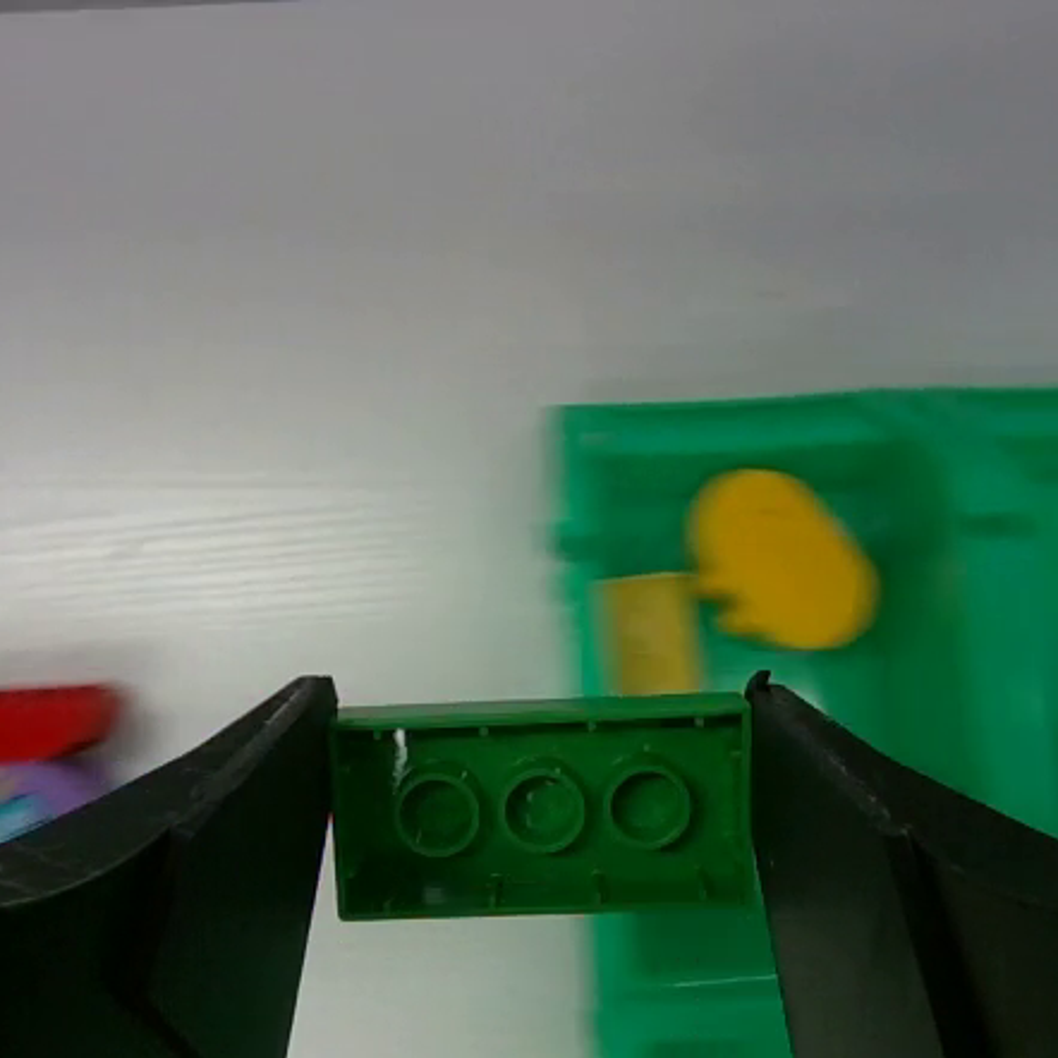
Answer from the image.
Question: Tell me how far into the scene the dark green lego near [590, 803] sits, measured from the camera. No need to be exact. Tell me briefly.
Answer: The dark green lego near [590, 803] sits 14 cm from the camera.

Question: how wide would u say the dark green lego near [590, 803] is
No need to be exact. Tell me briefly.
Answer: The real width of the dark green lego near [590, 803] is roughly 3 cm.

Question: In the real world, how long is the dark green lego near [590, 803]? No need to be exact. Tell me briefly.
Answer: Tip to tip, the dark green lego near [590, 803] measures about 6 cm.

